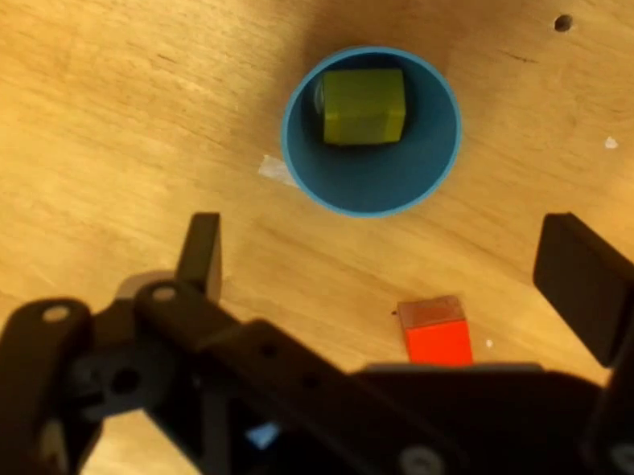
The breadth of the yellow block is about 5cm.
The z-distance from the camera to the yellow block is 31cm.
